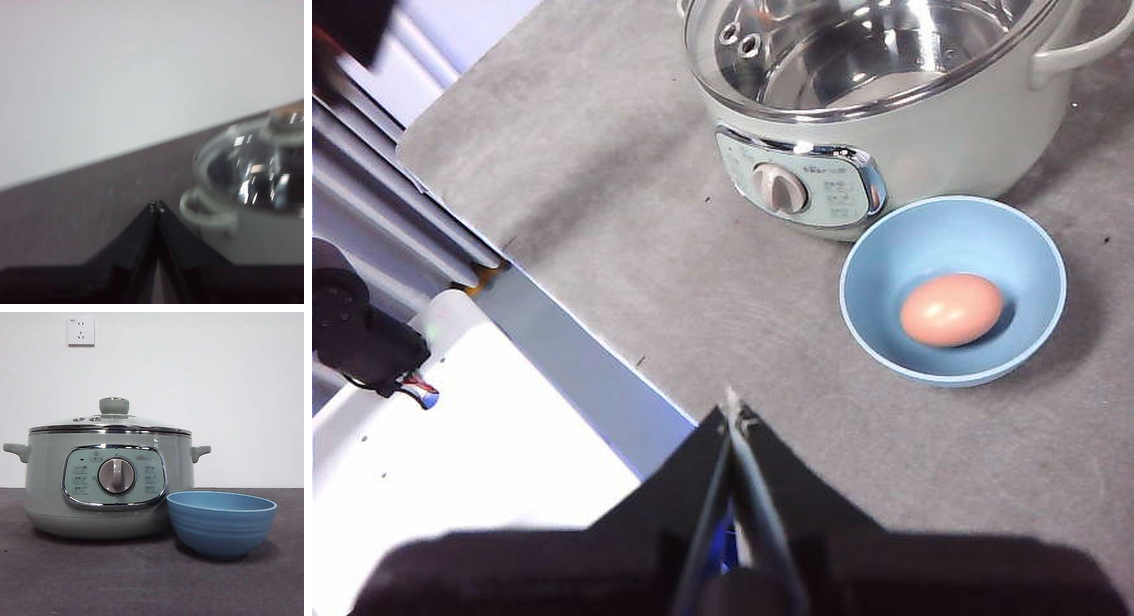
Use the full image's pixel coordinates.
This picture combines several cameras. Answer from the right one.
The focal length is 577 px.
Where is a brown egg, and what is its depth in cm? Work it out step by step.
Pixel: (950, 310)
Endpoints: (952, 273), (952, 346)
Apparent span = 346 − 273 = 73 px
Physical span ≈ 4.3 cm
Depth = focal length × physical span / apparent span = 577 × 4.3 / 73 = 34.0 cm
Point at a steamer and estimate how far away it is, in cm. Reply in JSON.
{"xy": [878, 130], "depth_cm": 31.2}
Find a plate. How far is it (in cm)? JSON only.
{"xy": [1006, 244], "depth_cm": 35.4}
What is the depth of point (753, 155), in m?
0.359
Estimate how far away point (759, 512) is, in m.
0.092
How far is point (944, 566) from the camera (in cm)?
5.5
